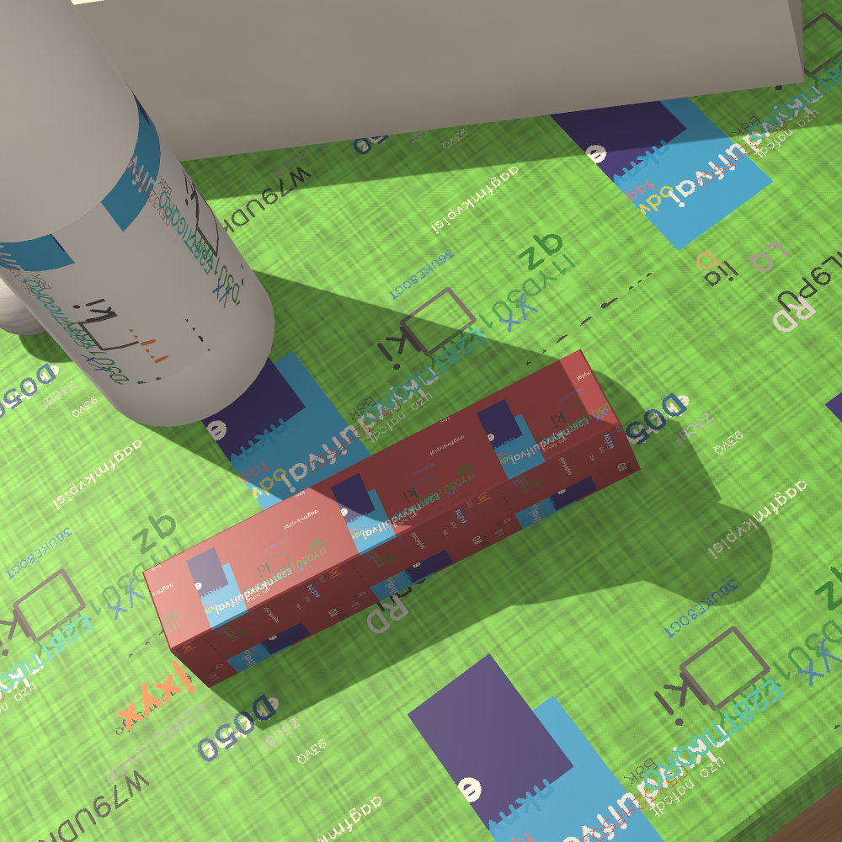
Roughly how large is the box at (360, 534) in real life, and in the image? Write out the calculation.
Real span ~ 20.0 cm
Endpoints: (164, 634), (612, 408)
Apparent span = sqrt((612 - 164)**2 + (634 - 408)**2) = 502 px
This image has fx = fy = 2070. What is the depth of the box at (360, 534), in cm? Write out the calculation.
Depth = focal length * real span / apparent span = 2070 * 20.0 / 502 = 82.5 cm
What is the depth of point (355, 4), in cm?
88.5
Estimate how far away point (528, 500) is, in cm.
83.3
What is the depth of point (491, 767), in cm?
80.6
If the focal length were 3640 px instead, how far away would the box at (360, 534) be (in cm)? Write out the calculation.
Depth = focal length * real span / apparent span = 3640 * 20.0 / 502 = 145.0 cm
